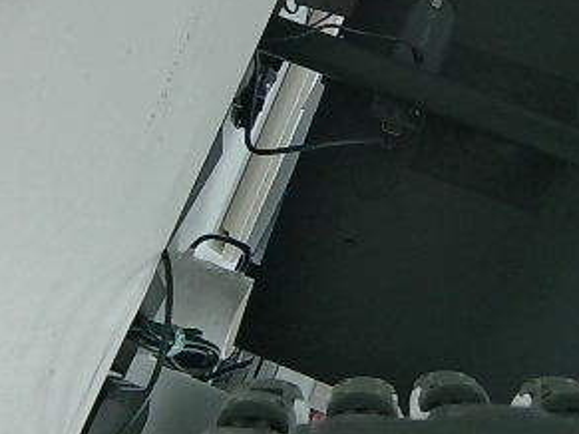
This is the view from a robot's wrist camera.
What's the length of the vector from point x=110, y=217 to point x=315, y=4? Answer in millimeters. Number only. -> 503
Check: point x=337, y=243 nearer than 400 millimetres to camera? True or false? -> false
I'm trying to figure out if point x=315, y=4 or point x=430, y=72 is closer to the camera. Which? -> point x=430, y=72
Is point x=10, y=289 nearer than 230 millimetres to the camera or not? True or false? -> false
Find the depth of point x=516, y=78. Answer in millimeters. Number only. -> 799
